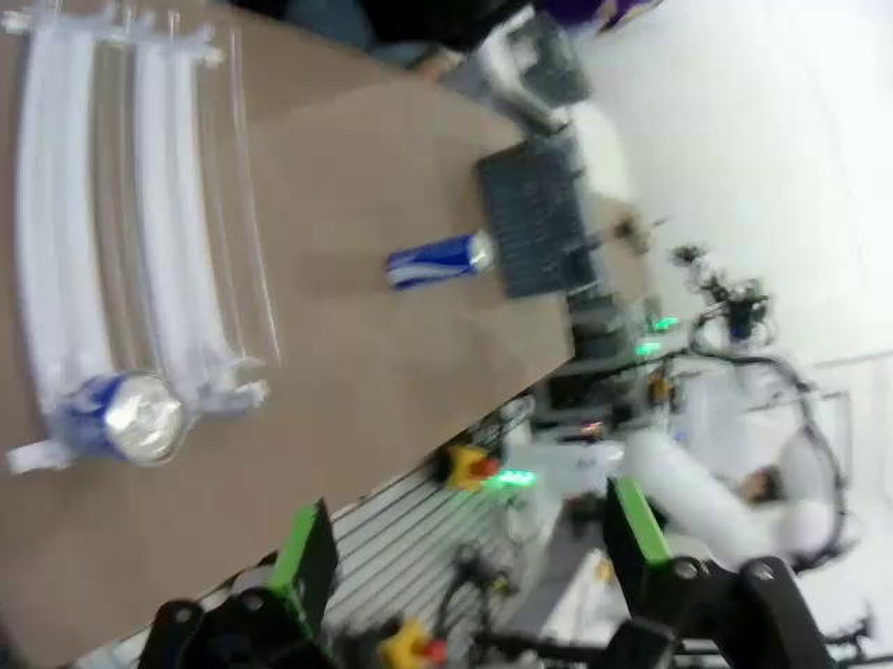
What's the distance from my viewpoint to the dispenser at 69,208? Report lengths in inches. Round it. 12 inches
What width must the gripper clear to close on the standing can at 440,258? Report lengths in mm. 47 millimetres
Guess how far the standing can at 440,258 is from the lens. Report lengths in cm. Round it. 60 centimetres
